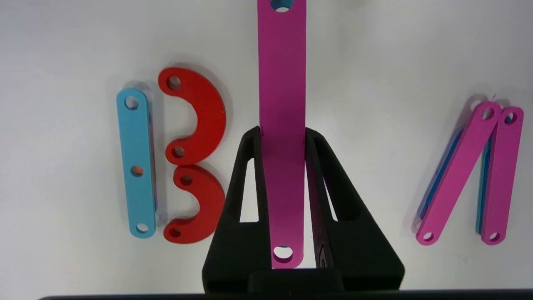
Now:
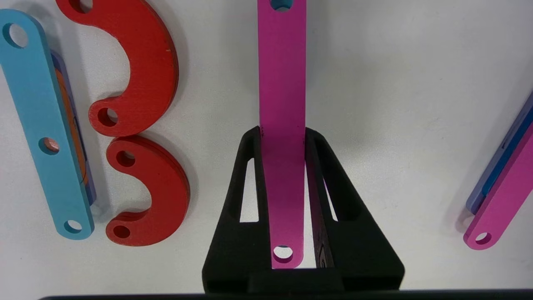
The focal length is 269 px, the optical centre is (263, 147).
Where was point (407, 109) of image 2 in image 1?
[372, 148]
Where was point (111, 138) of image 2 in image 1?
[177, 166]
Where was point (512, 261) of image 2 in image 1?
[452, 255]
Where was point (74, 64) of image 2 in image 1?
[158, 118]
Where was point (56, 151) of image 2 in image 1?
[141, 174]
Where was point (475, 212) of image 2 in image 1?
[422, 218]
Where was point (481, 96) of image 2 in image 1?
[419, 140]
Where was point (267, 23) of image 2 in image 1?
moved
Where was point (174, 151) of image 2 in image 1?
[217, 175]
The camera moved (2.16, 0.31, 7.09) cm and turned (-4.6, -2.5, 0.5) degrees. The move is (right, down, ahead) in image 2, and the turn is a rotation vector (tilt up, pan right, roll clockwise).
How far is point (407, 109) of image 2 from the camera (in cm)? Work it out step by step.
Same point in image 1: (372, 148)
Lens distortion: small
With the camera's turn undone = (372, 148) rotated by (4.6, 2.5, -0.5) degrees = (386, 125)
Parallax in x = 386 − 407 = -21 px
Pixels from centre = 386 − 263 = 123 px
Depth = (focal length × move right − pixels from centre × move ahead) ÷ parallax = (269 × 2.16 − 123 × 7.09) ÷ (-21) = (581.04 − 872.07) ÷ (-21) = -291.03 ÷ (-21) = 13.9 cm
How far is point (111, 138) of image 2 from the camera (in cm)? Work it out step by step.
Same point in image 1: (177, 166)
Lens distortion: small
With the camera's turn undone = (177, 166) rotated by (4.6, 2.5, -0.5) degrees = (190, 145)
Parallax in x = 190 − 111 = 79 px
Pixels from centre = 190 − 263 = -73 px
Depth = (focal length × move right − pixels from centre × move ahead) ÷ parallax = (269 × 2.16 − (-73) × 7.09) ÷ 79 = (581.04 − (-517.57)) ÷ 79 = 1098.61 ÷ 79 = 13.9 cm
